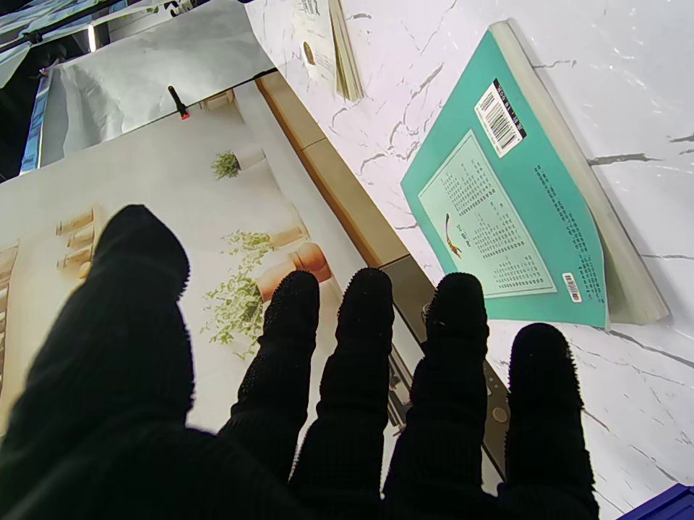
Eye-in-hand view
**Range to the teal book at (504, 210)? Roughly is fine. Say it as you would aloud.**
two hundred twenty-two millimetres

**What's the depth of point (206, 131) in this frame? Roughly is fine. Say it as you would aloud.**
one thousand thirty-nine millimetres

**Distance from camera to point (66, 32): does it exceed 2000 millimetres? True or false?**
false

